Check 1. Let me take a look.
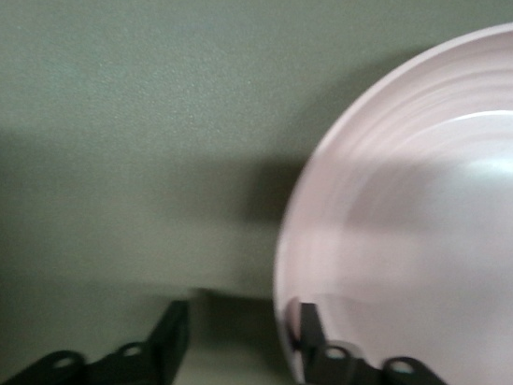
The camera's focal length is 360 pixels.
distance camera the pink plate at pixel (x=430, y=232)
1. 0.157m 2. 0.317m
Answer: 1.
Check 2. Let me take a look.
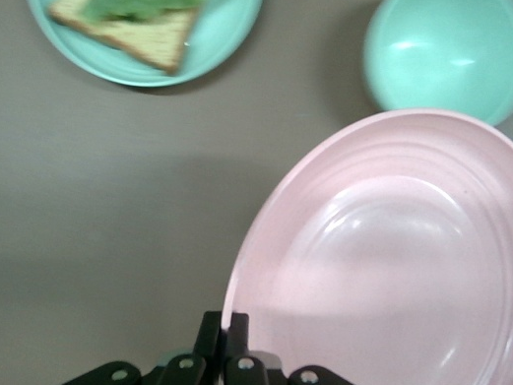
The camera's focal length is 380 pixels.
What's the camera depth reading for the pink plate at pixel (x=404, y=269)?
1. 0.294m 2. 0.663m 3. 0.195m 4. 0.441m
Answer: 3.
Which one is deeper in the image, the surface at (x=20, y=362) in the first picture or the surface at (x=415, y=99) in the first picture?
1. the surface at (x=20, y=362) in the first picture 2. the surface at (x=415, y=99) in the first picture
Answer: 1.
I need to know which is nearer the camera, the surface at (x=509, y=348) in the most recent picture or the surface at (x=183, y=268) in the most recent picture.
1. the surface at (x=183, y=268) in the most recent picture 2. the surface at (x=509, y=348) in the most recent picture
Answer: 2.
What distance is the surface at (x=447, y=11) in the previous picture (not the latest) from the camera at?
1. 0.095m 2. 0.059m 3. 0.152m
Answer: 3.
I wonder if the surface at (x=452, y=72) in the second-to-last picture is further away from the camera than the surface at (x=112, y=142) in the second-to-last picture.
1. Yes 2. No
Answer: 2.
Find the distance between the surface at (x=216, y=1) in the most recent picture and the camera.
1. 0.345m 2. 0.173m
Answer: 1.
